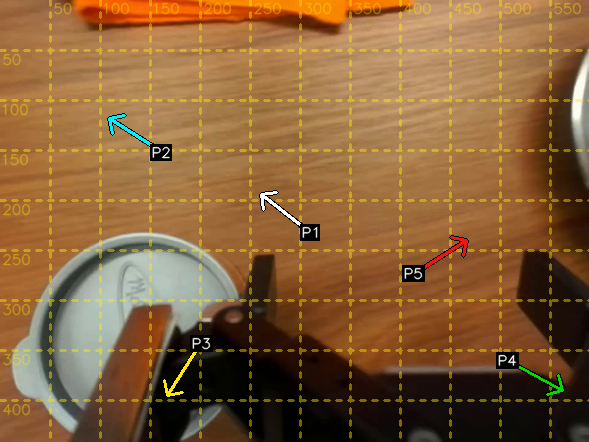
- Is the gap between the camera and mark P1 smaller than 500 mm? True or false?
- true
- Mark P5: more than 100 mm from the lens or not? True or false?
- true
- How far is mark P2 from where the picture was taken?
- Somewhere near 206 mm.
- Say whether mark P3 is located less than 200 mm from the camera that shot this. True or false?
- true
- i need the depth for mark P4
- Roughly 87 mm.
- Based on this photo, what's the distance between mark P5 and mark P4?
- About 122 mm.
